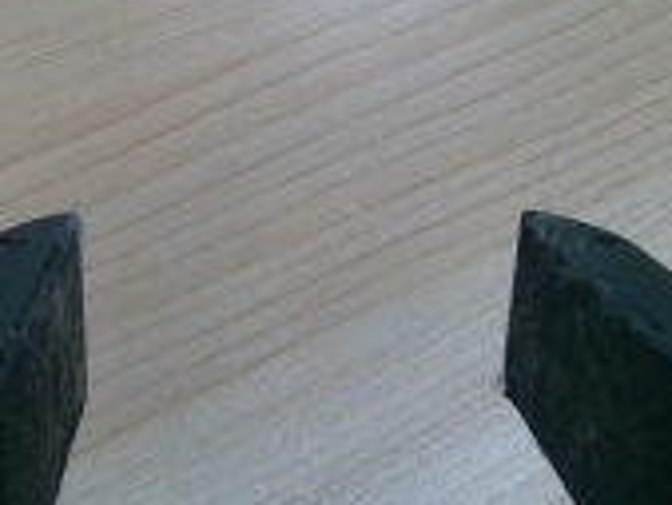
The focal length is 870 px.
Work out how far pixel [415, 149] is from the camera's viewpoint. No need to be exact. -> It's about 0.20 m away.
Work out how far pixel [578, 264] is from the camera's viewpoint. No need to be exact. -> It's about 0.09 m away.
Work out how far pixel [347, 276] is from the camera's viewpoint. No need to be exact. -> It's about 0.18 m away.
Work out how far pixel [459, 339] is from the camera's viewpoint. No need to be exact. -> It's about 0.17 m away.
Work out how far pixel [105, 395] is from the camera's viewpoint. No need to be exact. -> It's about 0.16 m away.
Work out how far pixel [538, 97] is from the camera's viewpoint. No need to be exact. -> It's about 0.21 m away.
